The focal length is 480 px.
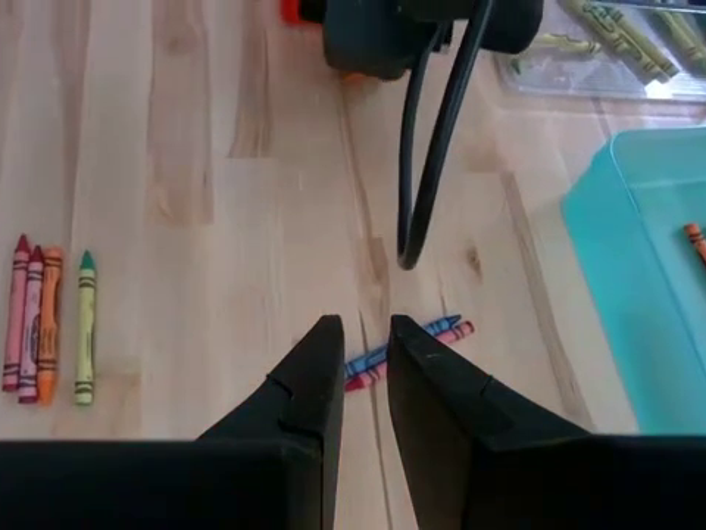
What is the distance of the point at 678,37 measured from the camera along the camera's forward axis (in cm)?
43.9

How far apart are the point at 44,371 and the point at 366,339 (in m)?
0.183

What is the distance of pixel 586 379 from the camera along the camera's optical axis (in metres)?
0.315

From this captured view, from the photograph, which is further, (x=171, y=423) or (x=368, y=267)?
(x=368, y=267)

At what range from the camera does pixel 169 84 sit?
0.335m

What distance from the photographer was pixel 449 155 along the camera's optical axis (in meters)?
0.357

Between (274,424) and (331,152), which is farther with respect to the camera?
(331,152)

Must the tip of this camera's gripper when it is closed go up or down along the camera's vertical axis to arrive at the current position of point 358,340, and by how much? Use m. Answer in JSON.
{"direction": "down", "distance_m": 0.028}

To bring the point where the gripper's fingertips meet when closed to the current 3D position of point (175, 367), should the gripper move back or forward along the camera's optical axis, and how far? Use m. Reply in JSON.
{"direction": "forward", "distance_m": 0.160}

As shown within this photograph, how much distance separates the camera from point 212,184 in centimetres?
31.4

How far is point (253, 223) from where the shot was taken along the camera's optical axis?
0.310 m

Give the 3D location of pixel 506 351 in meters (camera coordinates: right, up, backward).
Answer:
(0.098, -0.055, -0.312)

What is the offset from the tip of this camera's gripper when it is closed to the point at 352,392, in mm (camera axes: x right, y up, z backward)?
(-5, -57, -175)

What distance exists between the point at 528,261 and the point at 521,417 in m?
0.290

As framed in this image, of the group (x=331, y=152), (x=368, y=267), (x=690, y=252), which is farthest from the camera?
(x=690, y=252)

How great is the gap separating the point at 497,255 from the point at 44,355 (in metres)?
0.287

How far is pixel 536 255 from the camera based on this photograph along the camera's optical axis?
340 millimetres

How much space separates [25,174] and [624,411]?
0.410m

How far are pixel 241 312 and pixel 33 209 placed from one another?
14.6cm

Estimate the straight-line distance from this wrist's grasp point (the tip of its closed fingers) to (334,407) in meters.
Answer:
0.039

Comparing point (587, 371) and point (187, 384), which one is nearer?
point (187, 384)

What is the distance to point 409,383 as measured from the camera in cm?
8.8

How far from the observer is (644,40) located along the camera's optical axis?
42.8cm

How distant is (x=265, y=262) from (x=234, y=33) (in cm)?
19.0

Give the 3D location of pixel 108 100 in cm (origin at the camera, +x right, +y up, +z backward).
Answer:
(-17.0, 11.4, -32.1)

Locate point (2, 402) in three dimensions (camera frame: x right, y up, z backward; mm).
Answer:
(-189, -74, -246)

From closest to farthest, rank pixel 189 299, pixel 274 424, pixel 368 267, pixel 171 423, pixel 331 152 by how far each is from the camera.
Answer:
pixel 274 424
pixel 171 423
pixel 189 299
pixel 368 267
pixel 331 152
